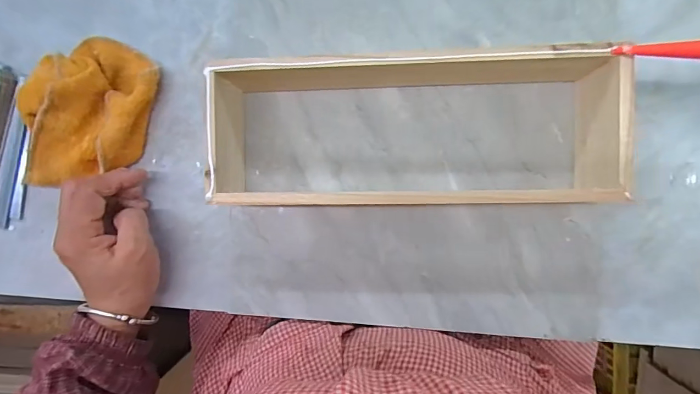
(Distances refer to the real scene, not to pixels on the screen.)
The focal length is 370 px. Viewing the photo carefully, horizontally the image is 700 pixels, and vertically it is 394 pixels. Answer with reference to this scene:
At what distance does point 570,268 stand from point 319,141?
0.748 ft

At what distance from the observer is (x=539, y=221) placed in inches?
11.67

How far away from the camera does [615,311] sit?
303mm

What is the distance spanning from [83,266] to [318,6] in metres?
0.273

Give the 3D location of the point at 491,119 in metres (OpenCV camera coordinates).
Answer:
(0.113, -0.062, 0.298)

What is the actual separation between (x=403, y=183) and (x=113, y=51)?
27.3 cm

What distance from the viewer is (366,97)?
30.3 cm

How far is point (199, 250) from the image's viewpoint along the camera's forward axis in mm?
330

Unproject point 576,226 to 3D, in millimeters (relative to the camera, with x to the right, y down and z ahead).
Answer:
(180, 23, 297)

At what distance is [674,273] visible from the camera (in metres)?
0.301

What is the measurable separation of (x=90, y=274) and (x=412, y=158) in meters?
0.262

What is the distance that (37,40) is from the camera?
1.170ft

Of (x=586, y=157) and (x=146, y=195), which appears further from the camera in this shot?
(x=146, y=195)

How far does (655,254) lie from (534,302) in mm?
105

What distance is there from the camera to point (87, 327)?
0.277m

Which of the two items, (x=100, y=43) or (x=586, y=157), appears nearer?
(x=586, y=157)

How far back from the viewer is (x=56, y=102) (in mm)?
297

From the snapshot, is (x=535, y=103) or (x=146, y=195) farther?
(x=146, y=195)

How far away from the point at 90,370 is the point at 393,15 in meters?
0.345

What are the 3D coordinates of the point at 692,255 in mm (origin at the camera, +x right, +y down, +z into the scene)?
(274, 47, 298)

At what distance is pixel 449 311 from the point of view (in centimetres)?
30.5
